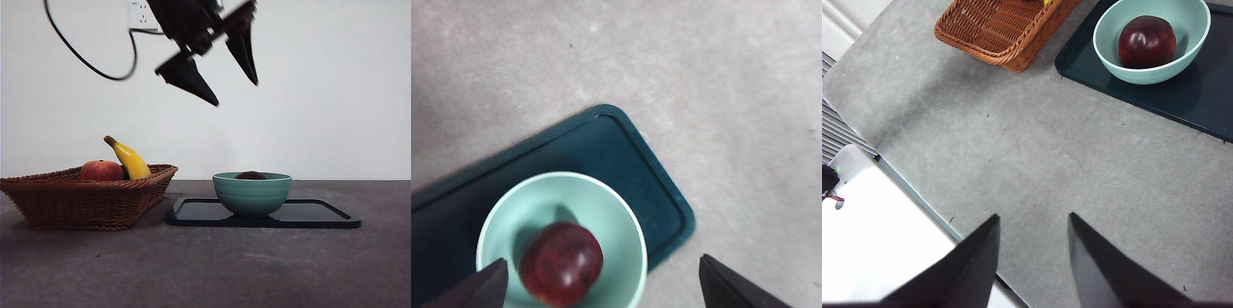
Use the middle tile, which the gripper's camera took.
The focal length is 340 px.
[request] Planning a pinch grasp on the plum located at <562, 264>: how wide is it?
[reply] About 54 millimetres, judging by the image.
